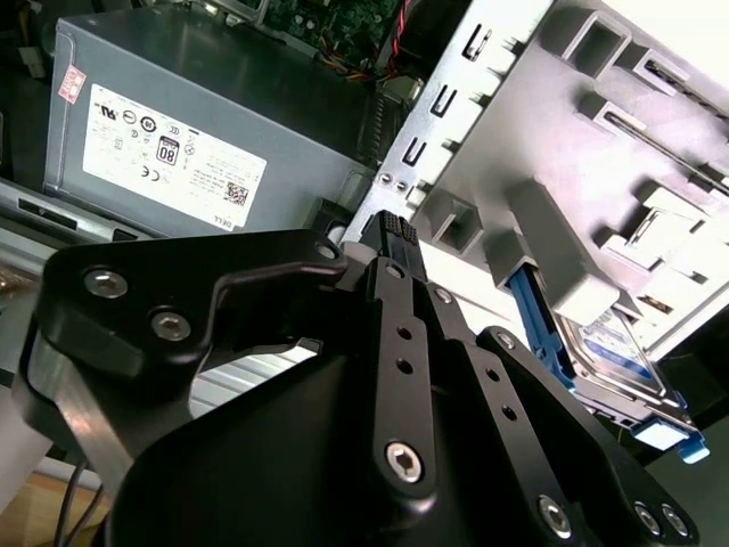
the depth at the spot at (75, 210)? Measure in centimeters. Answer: 21.1 cm.
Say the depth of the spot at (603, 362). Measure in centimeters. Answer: 29.1 cm.
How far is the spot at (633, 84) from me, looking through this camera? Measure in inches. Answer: 12.3 in.
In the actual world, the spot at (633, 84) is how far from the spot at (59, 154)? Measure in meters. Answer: 0.354 m.
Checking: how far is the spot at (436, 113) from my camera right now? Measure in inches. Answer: 6.7 in.
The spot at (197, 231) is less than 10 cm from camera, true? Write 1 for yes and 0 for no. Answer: 0
